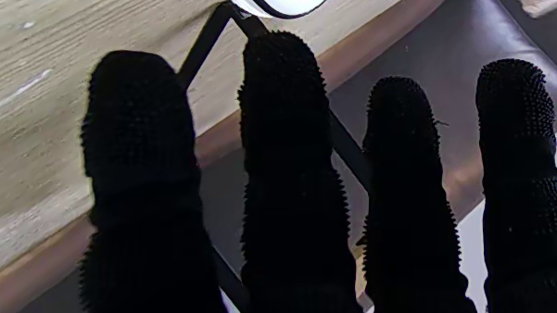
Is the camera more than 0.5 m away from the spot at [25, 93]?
No.
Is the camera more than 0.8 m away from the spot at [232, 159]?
No.
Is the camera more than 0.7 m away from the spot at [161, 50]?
No.
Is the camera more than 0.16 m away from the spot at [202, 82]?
Yes.
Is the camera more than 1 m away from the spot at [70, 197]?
No.
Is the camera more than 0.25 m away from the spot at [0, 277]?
Yes.
